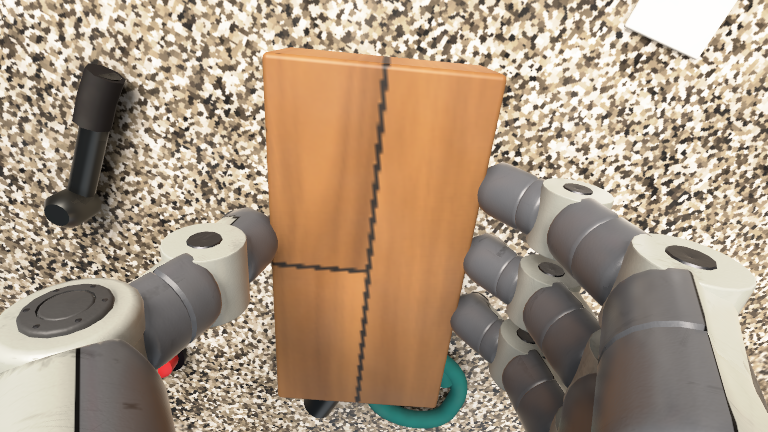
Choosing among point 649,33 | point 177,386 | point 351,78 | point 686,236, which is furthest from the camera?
point 177,386

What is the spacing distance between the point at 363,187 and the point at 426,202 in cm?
2.4

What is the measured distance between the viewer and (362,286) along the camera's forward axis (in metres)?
0.162

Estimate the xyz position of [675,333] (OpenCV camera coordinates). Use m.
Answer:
(0.046, 0.019, 0.061)

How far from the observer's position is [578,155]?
0.302 metres

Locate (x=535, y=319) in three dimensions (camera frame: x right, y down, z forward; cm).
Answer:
(4.9, 3.3, 12.4)

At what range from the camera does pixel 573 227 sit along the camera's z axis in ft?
0.355

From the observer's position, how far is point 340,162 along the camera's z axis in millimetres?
138

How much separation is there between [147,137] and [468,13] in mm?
256

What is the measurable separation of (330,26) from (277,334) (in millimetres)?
205

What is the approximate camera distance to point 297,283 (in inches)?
6.35

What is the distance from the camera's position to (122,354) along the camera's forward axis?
0.269ft

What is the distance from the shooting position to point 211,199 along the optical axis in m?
0.322

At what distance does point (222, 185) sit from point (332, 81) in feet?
0.735

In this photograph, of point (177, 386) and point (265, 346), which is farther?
point (177, 386)

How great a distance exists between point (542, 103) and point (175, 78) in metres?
0.270

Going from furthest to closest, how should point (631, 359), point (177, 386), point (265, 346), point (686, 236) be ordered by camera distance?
1. point (177, 386)
2. point (265, 346)
3. point (686, 236)
4. point (631, 359)

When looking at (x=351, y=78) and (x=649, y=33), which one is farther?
(x=649, y=33)

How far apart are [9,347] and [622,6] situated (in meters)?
0.339

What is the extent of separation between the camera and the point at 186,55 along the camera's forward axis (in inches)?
10.80

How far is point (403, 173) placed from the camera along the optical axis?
0.458ft

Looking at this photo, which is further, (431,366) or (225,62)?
(225,62)

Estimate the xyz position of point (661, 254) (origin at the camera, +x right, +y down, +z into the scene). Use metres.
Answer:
(0.061, 0.009, 0.085)
